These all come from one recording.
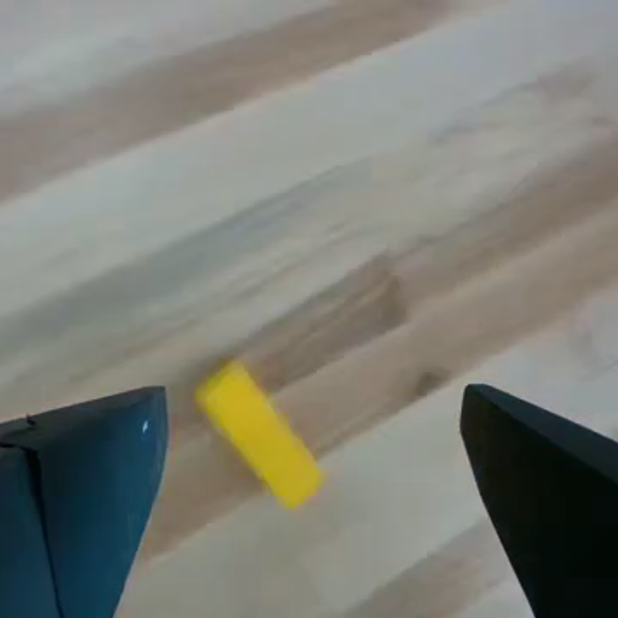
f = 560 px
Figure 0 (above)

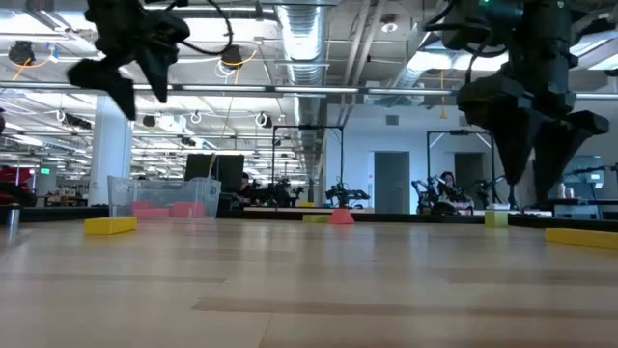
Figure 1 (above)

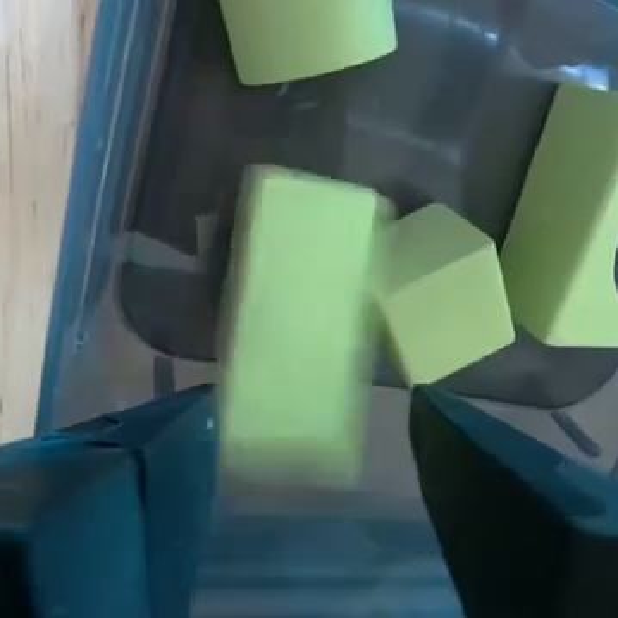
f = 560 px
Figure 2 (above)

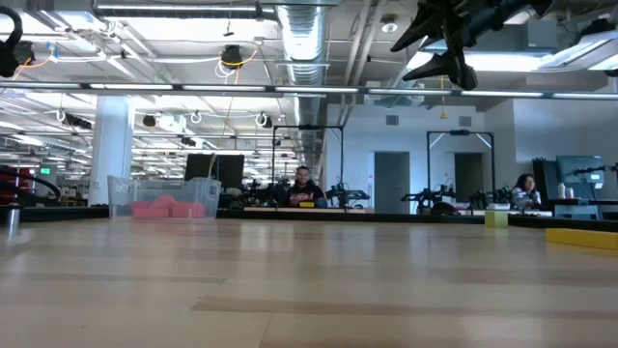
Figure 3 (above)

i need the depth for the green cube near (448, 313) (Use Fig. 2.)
About 130 millimetres
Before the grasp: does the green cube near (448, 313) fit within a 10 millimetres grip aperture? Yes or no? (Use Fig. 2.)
No
